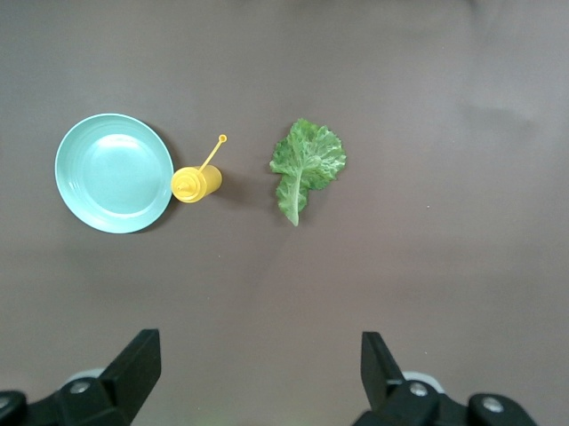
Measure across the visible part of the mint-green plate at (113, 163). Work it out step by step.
Actual size ≈ 19.9 cm
Edge pixels: (114, 114), (114, 232)
Size in pixels = 232 - 114 = 118 px
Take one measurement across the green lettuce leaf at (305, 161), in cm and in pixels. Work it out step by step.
Actual size ≈ 14.1 cm
Edge pixels: (277, 196), (330, 131)
Size in pixels = sqrt((330 - 277)^2 + (196 - 131)^2) = 84 px
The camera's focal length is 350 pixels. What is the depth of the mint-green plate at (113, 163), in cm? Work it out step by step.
Distance = focal length * actual size / size in pixels = 350 * 19.9 / 118 = 59.0 cm
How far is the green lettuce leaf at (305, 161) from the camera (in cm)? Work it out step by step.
Distance = focal length * actual size / size in pixels = 350 * 14.1 / 84 = 58.8 cm
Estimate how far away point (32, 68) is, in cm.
56.6
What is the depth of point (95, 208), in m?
0.593
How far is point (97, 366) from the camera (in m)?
0.653
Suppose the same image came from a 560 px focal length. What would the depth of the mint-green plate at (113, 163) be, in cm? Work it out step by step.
Distance = focal length * actual size / size in pixels = 560 * 19.9 / 118 = 94.4 cm
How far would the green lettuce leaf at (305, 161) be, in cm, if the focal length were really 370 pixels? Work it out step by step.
Distance = focal length * actual size / size in pixels = 370 * 14.1 / 84 = 62.1 cm
